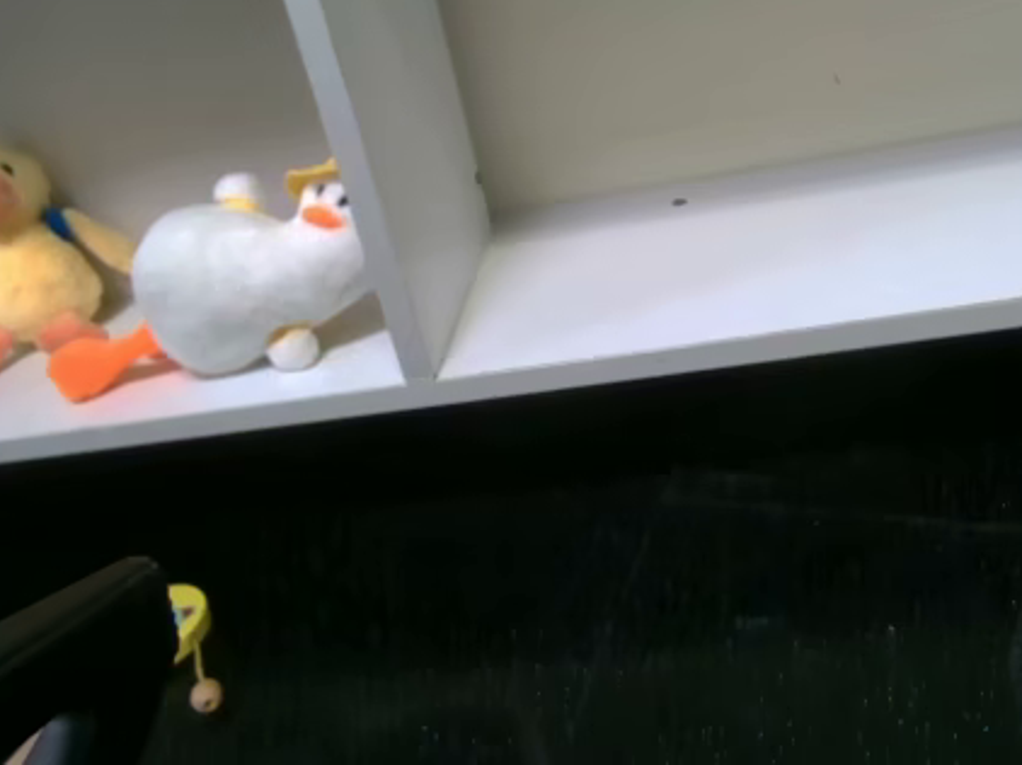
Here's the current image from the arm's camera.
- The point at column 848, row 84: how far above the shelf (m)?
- Roughly 0.039 metres
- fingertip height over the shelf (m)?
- Roughly 0.084 metres
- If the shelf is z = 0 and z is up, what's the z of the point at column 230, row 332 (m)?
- Roughly 0.024 metres
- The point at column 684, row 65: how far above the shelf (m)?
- Roughly 0.066 metres
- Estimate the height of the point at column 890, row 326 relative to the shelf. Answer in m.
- Roughly 0.000 metres
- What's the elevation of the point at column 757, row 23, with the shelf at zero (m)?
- Roughly 0.082 metres
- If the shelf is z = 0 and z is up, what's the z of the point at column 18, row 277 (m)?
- Roughly 0.042 metres
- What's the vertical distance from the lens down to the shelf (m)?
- Roughly 0.159 metres
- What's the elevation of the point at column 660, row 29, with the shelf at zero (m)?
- Roughly 0.089 metres
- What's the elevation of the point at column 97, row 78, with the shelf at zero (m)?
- Roughly 0.127 metres
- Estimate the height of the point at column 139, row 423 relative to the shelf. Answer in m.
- Roughly 0.000 metres
